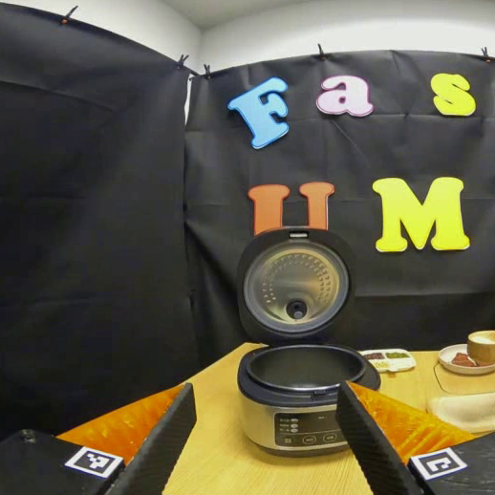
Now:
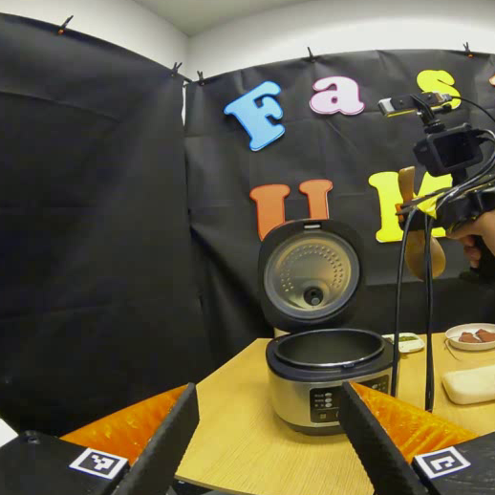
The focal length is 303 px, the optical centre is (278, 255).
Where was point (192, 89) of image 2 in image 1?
[198, 82]
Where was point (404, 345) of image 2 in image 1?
[393, 363]
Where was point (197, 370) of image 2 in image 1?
[182, 370]
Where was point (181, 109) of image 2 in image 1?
[184, 103]
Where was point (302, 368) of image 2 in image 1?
[271, 389]
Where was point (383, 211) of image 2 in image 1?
[385, 219]
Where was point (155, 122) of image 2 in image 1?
[156, 115]
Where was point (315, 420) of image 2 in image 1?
[280, 444]
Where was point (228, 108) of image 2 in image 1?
[233, 103]
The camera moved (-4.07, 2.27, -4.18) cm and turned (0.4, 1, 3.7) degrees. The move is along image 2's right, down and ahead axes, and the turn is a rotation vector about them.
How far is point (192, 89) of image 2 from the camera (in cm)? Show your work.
In image 1: (198, 82)
Lens distortion: too large to triangulate
Depth ≈ 124.8 cm
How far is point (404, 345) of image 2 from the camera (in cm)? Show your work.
In image 1: (393, 363)
Lens distortion: too large to triangulate
Depth ≈ 80.3 cm
